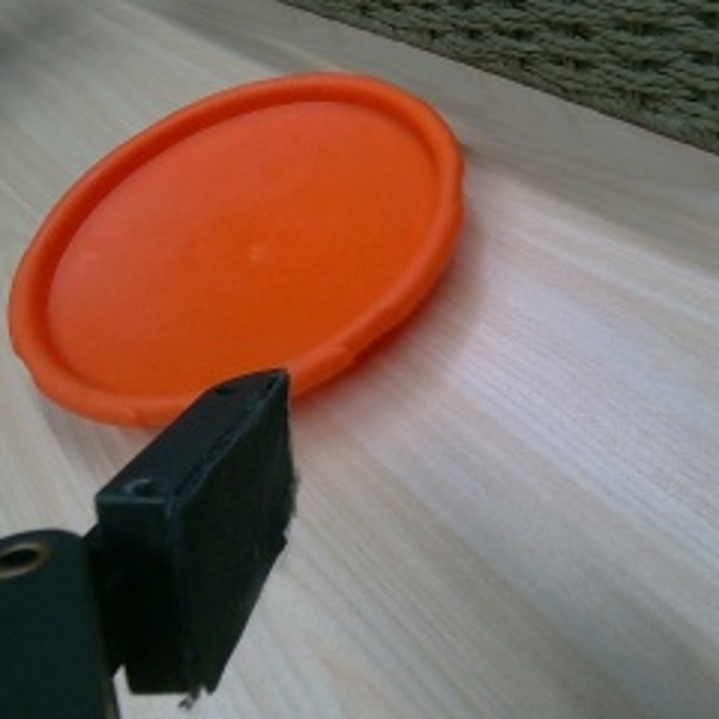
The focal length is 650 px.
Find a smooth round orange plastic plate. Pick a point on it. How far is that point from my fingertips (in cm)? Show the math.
Where the fingertips would meet: at (506, 397), depth ≈ 11.2 cm
Smooth round orange plastic plate: at (241, 247), depth ≈ 22.5 cm
Ahead = object depth - fingertip depth = 22.5 - 11.2 = 11.3 cm
Right of the fingertips ≈ -8.3 cm
Down from the fingertips ≈ -4.5 cm
Straight-line distance = √(ahead² + right² + down²) = √(11.3² + (-8.3)² + (-4.5)²) = 14.7 cm
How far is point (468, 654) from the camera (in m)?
0.138
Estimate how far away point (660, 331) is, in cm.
17.3
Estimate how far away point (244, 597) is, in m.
0.078
